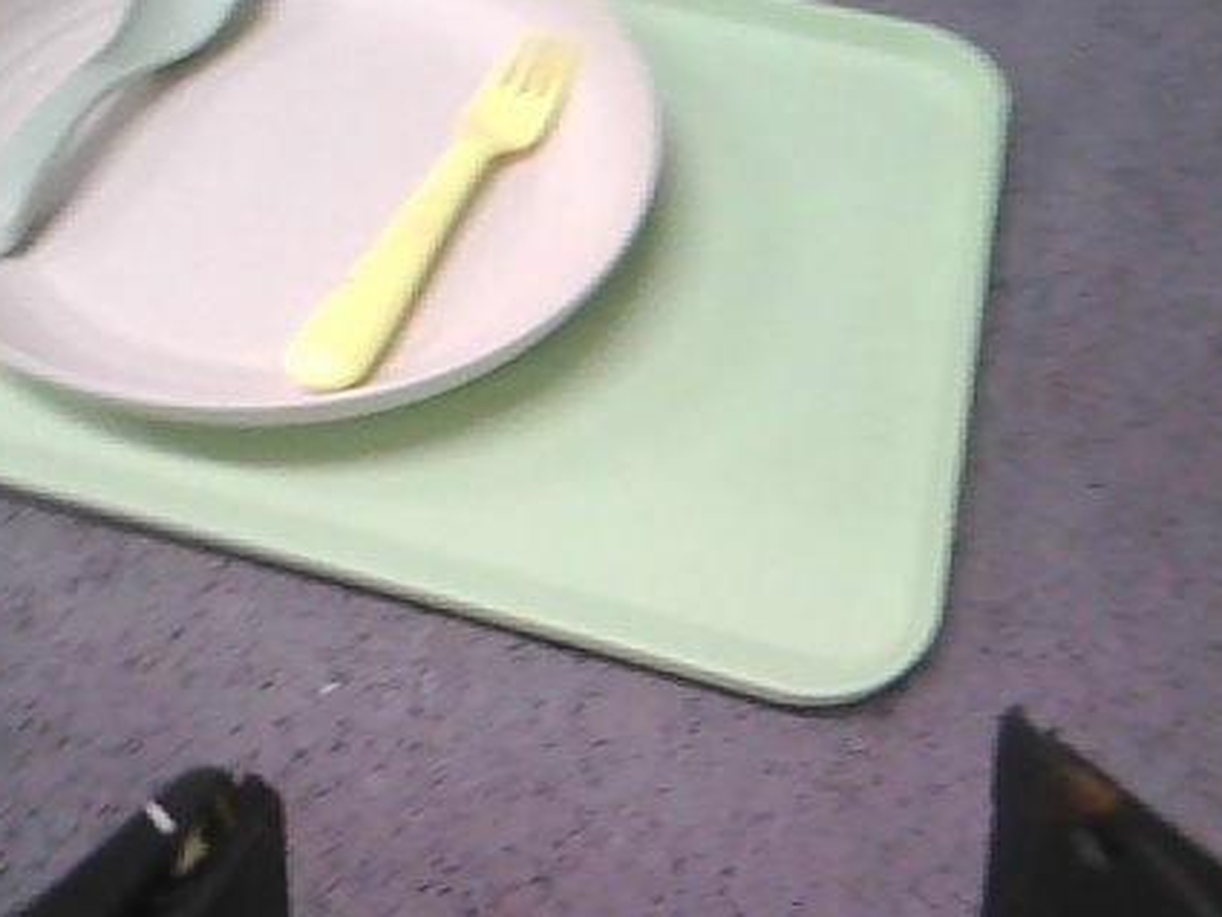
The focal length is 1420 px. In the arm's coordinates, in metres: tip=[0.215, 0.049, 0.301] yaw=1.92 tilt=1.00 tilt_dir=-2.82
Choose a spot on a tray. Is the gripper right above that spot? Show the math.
Tray: at (811, 390)
Where the gripper would land: below the picture
Error right in the picture ≈ 0.062 m
Error up in the picture ≈ 0.208 m
Picture right, in the arm's axes = (cos(yaw), sin(yaw)) = (cos(1.92), sin(1.92)) = (-0.342, 0.940)
Picture up, in the arm's axes = (-sin(yaw), cos(yaw)) = (-0.940, -0.342)
Move = error right × picture right + error up × picture up = 0.062 × (-0.342, 0.940) + 0.208 × (-0.940, -0.342) = (-0.217, -0.013) m
Goal = tip + move = (0.215, 0.049) + (-0.217, -0.013) = (-0.002, 0.036) m
Length of the move = √((-0.217)² + (-0.013)²) = 0.217 m
Lined up (within 0.02 m)? 0.217 ≥ 0.02, so no
